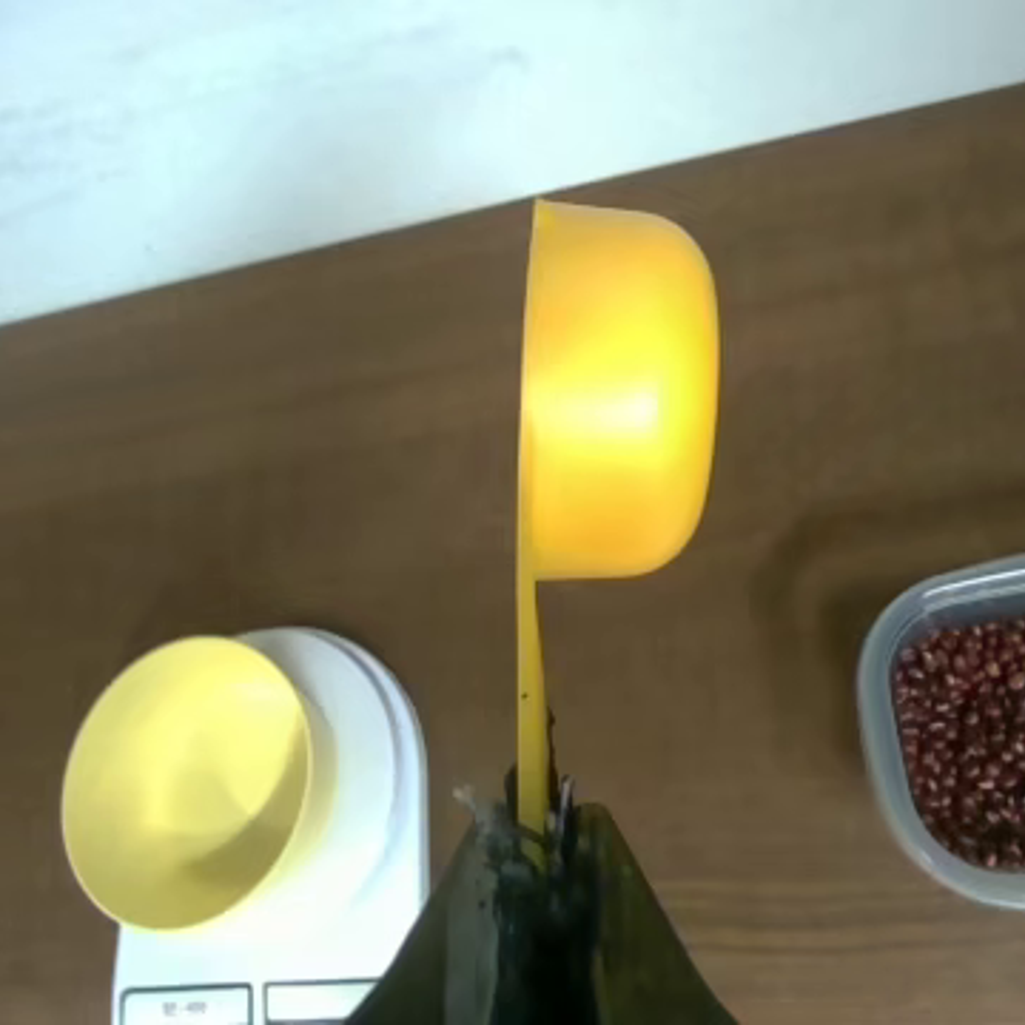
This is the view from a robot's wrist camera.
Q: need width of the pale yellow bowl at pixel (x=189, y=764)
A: About 4 in.
